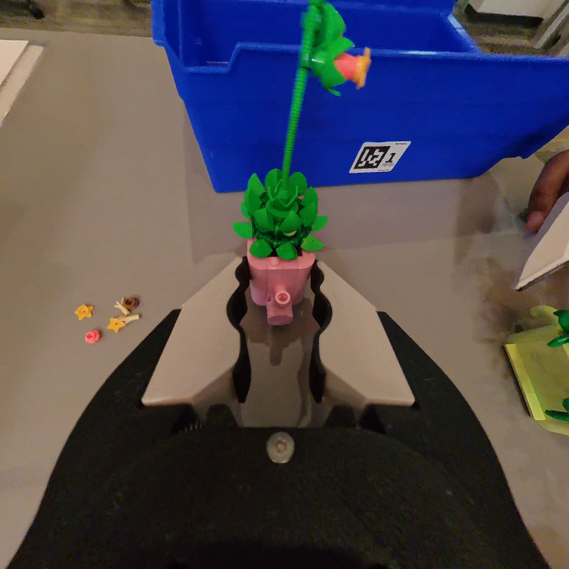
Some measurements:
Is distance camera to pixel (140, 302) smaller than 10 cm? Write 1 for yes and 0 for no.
0
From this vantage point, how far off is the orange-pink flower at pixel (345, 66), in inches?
2.8 in
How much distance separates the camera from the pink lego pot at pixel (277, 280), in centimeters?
12.8 cm
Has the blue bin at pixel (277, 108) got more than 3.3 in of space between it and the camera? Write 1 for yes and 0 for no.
1
